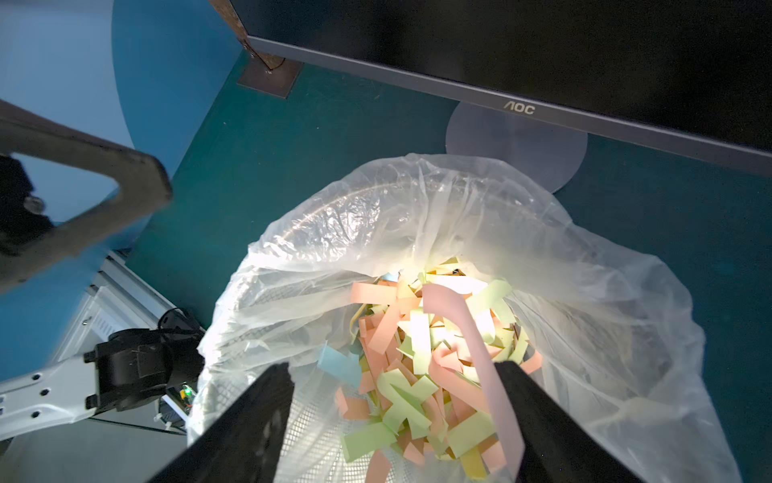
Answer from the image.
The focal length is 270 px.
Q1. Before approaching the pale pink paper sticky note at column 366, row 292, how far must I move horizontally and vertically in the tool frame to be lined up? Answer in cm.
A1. Left 2.7 cm, down 10.0 cm.

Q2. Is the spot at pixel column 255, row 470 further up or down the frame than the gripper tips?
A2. Down.

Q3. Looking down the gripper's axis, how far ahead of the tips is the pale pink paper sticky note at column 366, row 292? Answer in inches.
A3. ~6.7 in.

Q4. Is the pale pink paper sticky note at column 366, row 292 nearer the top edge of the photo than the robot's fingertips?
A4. Yes.

